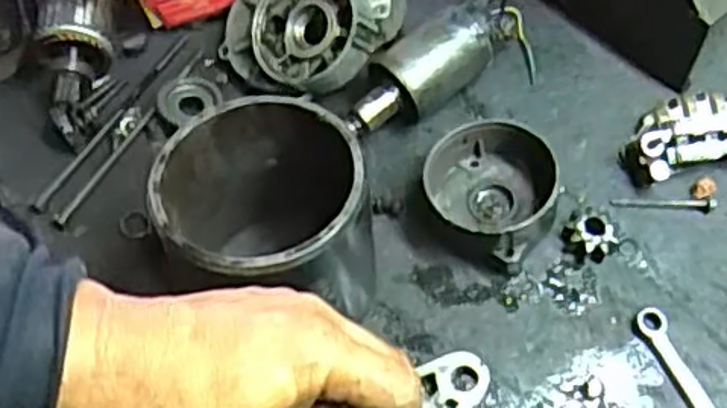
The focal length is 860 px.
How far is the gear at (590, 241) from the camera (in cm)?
52.9
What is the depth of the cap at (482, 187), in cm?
53.8
